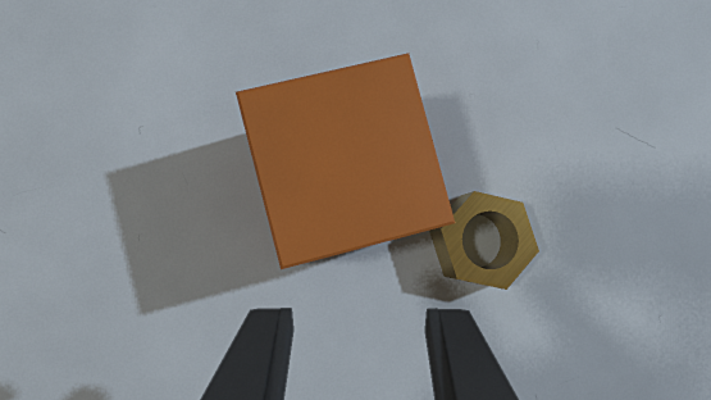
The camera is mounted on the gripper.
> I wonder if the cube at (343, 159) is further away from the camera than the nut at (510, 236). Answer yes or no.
no
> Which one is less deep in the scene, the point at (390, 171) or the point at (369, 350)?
the point at (390, 171)
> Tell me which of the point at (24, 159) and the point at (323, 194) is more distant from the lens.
the point at (24, 159)
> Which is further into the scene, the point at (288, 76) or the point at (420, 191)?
the point at (288, 76)
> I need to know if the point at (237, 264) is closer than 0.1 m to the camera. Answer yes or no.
no
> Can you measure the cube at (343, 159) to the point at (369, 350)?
0.083 m
